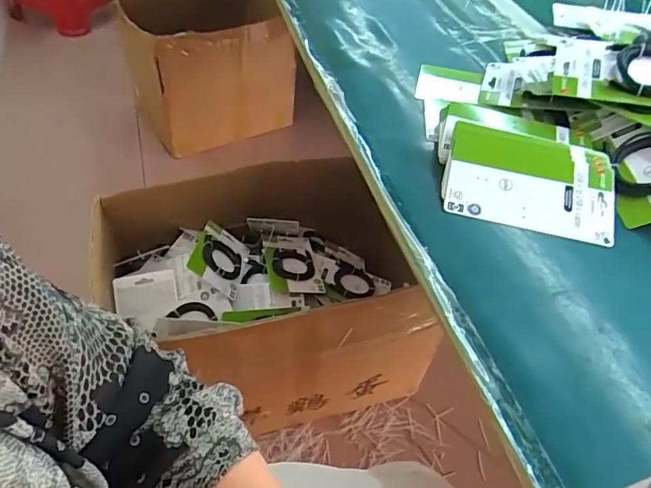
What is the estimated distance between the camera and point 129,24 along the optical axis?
4.708 ft

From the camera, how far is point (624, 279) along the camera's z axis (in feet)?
1.636

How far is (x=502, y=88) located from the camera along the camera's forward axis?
74.3cm

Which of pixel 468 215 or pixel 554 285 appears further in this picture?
pixel 468 215

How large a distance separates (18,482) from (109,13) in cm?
212.8

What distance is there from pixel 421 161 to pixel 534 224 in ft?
0.501

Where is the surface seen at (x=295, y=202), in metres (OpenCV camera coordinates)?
(-0.067, -0.092, 1.090)

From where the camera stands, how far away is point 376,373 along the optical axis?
0.997 meters

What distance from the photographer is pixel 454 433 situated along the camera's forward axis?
1.156 meters

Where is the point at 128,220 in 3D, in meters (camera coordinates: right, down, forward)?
(-0.377, -0.045, 0.936)

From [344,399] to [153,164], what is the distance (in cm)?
106.0

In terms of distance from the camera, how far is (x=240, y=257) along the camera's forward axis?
93.2 cm

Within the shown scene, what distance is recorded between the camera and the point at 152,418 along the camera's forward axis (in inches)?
11.57

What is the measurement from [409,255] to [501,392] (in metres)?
0.154

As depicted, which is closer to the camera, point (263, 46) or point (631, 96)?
point (631, 96)

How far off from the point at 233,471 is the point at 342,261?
749 millimetres

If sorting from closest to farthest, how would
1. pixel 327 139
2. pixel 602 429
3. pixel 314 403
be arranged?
pixel 602 429 → pixel 314 403 → pixel 327 139

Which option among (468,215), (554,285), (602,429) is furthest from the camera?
(468,215)

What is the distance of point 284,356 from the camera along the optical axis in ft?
2.666

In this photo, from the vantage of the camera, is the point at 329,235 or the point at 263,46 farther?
the point at 263,46

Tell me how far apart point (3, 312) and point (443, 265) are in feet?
1.248

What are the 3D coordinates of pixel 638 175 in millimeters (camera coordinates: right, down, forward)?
(374, -82, 585)

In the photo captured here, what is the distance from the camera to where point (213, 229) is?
0.946m
